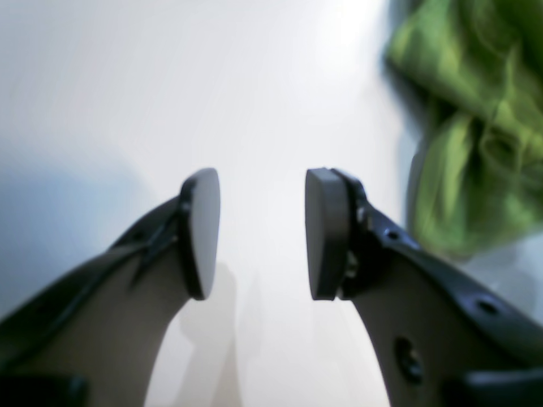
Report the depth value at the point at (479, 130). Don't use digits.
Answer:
Twenty-two centimetres.
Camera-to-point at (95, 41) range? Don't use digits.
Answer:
Twenty-two centimetres.
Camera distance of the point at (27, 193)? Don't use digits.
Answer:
Eighteen centimetres.
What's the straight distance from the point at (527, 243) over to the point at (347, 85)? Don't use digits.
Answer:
Seventeen centimetres.
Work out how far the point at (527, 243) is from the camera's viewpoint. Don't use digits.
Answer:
Twenty-two centimetres.
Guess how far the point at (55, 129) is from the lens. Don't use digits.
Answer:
Twenty centimetres.
